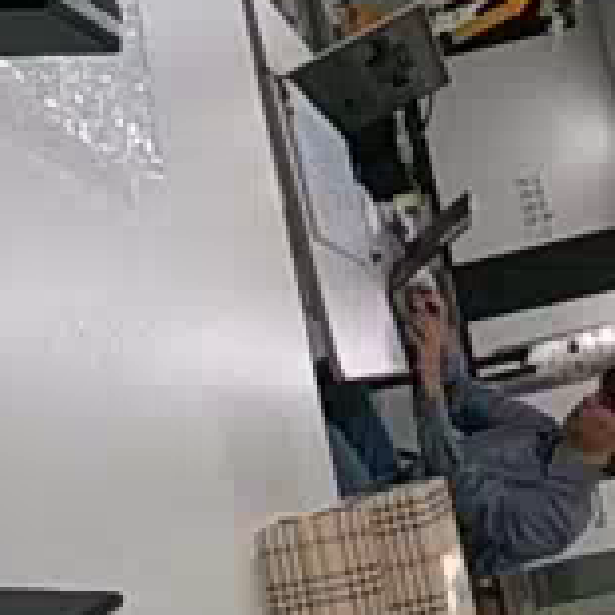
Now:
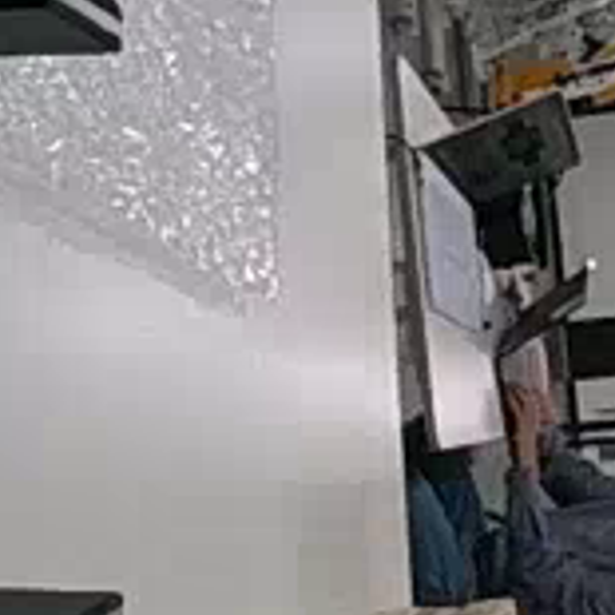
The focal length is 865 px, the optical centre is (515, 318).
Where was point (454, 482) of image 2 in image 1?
[364, 416]
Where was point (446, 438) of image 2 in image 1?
[352, 368]
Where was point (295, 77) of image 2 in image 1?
out of view
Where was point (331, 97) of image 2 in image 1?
out of view
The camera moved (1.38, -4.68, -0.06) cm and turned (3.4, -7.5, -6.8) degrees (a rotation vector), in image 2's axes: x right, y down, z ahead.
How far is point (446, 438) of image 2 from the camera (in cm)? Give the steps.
In image 1: (352, 368)
Lens distortion: small
With the camera's turn undone = (352, 368) rotated by (-3.4, 7.5, 6.8) degrees = (459, 406)
Shift in y = 406 - 438 = -32 px
Pixels from centre = 406 - 318 = 88 px
Depth = (focal length * move down - pixels from centre * move ahead) / shift = (865 * (-4.68) - 88 * (-0.06)) / (-32) = (-4048.2 - (-5.28)) / (-32) = -4042.92 / (-32) = 126.3 cm
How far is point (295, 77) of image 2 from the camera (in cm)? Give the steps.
In image 1: out of view, so can't triangulate
Depth ≈ 54.0 cm
